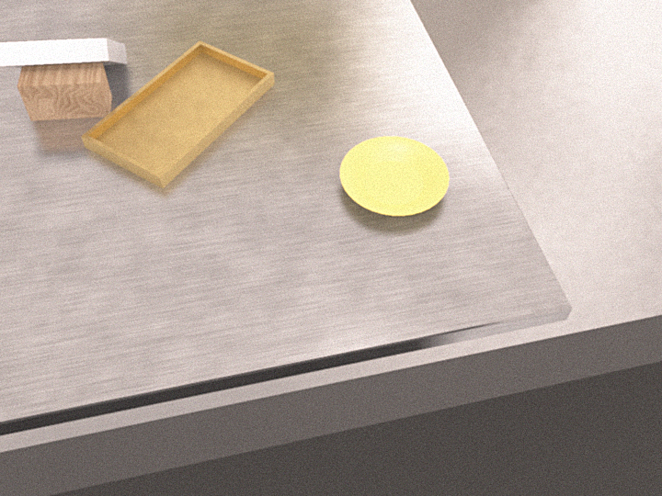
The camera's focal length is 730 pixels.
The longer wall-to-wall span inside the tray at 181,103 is 24.8 cm.
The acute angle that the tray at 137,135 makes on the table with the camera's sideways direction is 58°.
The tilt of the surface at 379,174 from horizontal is 0°.
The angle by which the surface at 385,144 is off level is 30°.
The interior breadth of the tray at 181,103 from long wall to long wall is 13.0 cm.
